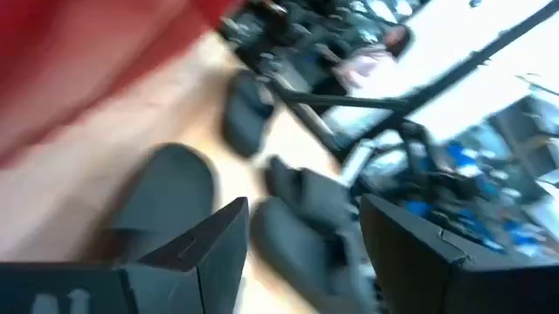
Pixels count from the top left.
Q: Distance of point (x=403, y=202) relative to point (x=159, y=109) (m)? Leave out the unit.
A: 0.792
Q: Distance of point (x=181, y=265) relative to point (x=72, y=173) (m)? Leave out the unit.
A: 0.216
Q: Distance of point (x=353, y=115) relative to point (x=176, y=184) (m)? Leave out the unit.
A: 0.622
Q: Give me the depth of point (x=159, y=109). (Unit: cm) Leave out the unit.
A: 34.6
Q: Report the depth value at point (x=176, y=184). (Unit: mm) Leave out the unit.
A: 252
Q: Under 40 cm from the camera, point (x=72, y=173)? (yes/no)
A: Yes
